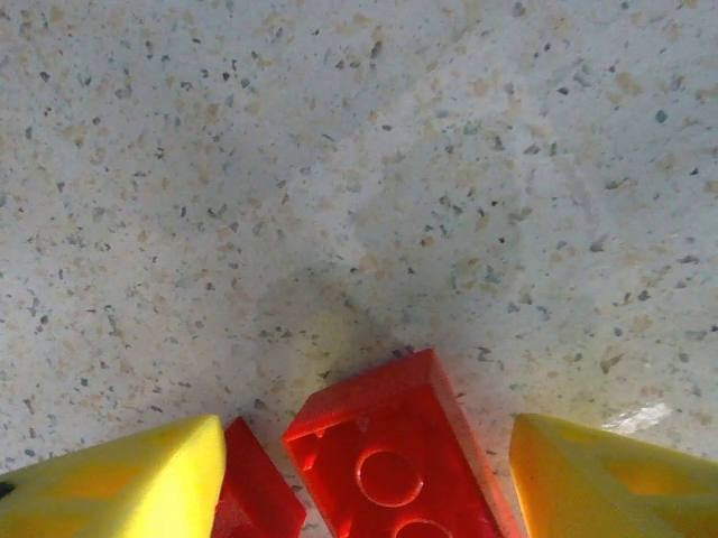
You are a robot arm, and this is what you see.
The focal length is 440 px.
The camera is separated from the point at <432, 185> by 9.4 centimetres.
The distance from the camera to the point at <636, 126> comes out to 8.5 centimetres.
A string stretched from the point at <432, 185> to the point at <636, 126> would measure 4.1 centimetres.
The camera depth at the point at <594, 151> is 8.7 centimetres.
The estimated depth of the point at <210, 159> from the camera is 10.2 centimetres.
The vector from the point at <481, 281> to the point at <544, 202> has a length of 2.1 centimetres.
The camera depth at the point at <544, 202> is 9.1 centimetres.
